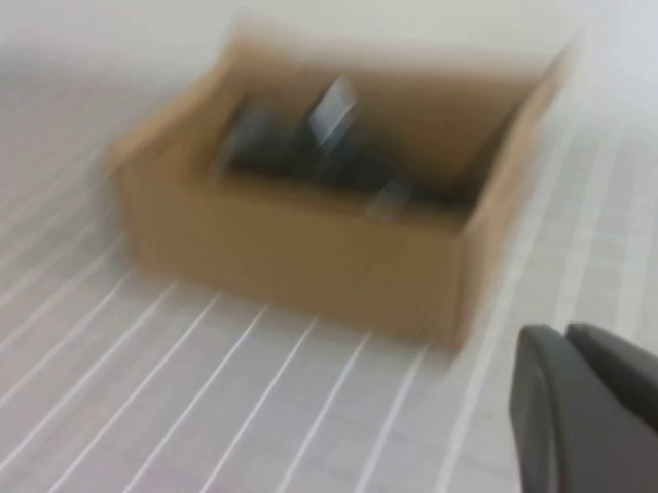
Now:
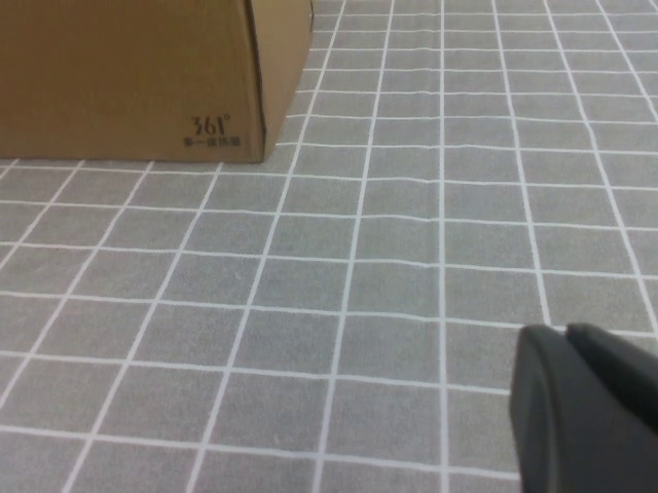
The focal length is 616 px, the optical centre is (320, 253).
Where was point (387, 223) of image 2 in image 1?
hidden
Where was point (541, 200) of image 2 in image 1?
out of view
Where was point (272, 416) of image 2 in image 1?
out of view
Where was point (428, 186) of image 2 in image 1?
hidden
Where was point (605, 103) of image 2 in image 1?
out of view
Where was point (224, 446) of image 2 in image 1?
out of view
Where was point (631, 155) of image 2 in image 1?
out of view
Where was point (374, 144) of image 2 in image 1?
hidden
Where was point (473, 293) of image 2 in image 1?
out of view
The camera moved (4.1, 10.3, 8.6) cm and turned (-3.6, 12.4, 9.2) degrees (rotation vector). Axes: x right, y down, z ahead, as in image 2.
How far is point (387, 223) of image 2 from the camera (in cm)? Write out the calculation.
Same point in image 1: hidden, so can't triangulate
Depth ≈ 35.9 cm
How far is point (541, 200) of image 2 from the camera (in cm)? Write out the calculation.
Same point in image 1: out of view, so can't triangulate
Depth ≈ 36.8 cm
